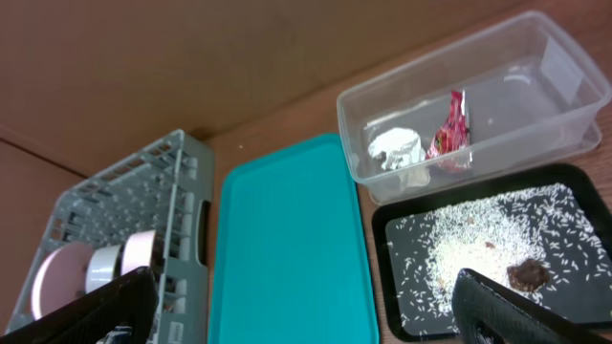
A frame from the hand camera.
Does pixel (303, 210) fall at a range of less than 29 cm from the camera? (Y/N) N
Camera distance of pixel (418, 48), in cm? Looks like 64.3 cm.
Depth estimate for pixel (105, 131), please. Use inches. The camera is 32.1 in from pixel (105, 131).
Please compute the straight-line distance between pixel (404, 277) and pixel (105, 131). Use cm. My estimate is 80.8 cm.
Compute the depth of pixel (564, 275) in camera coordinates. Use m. Approximately 0.361 m.
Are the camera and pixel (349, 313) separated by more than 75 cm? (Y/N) N
